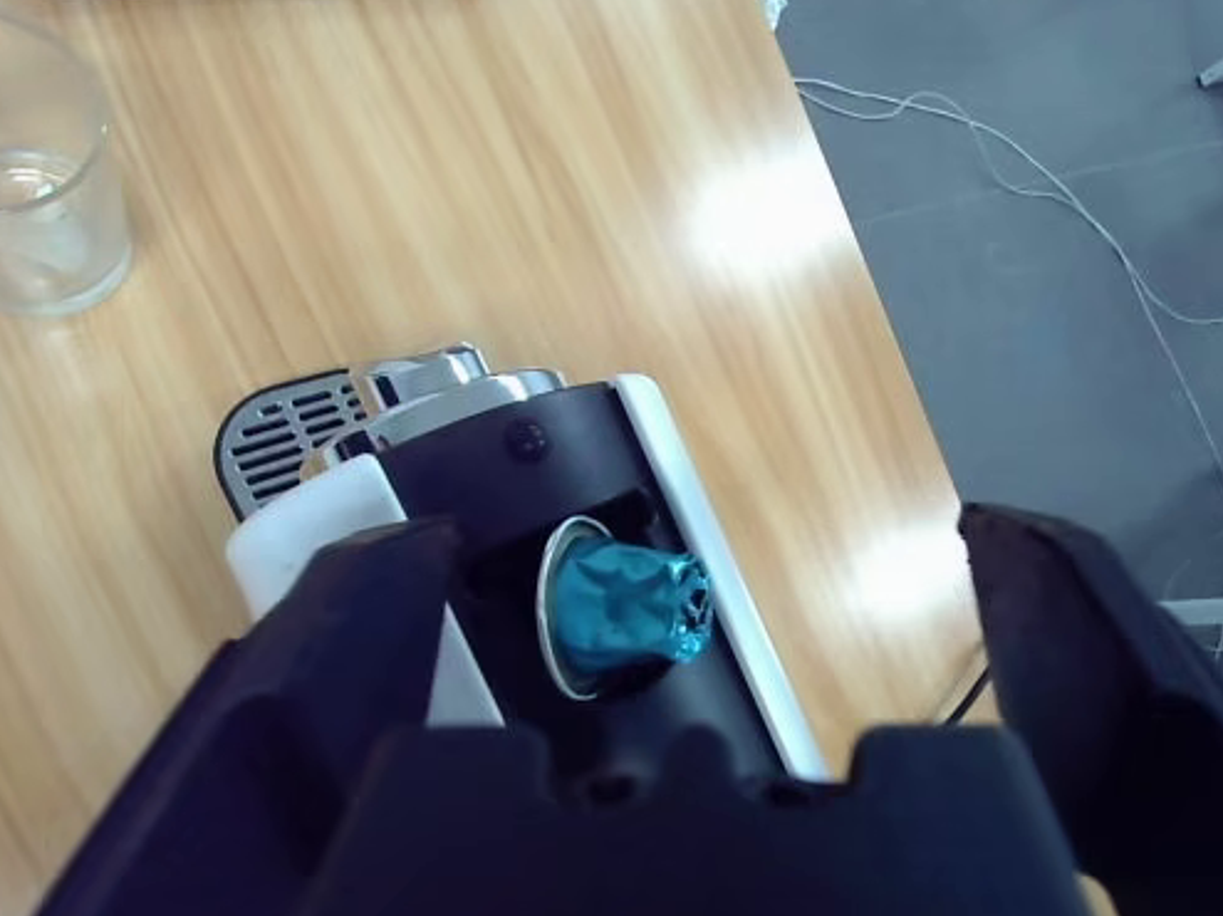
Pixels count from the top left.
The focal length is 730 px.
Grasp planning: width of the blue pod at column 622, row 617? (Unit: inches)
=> about 1.3in
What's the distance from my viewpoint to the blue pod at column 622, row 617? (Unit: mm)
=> about 136mm
